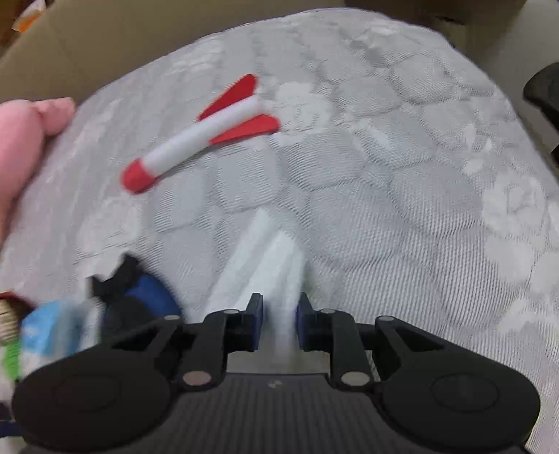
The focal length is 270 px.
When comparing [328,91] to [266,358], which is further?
[328,91]

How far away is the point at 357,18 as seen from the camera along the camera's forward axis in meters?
0.379

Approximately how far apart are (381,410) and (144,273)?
0.651 feet

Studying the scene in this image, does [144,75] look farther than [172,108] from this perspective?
Yes

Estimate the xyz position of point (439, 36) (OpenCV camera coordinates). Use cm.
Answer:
(20.0, -24.2, 23.1)

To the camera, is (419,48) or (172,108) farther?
(172,108)

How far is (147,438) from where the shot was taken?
0.116 feet

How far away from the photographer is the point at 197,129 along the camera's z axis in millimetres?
242

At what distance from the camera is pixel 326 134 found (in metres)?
0.234

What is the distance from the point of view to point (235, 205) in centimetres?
22.0

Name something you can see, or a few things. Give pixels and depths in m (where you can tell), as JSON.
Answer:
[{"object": "pink plush", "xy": [11, 148]}, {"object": "foam rocket", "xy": [199, 137], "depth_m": 0.245}]

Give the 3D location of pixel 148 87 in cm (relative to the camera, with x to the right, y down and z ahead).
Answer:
(-24.6, -26.8, 41.8)

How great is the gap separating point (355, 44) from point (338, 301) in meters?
0.341

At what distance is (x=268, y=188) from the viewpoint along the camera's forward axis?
220 mm

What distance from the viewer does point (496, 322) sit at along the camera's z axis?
4.97 inches

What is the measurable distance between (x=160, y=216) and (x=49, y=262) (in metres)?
0.199

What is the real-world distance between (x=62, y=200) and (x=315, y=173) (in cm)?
37.3

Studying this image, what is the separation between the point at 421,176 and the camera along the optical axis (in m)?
0.190
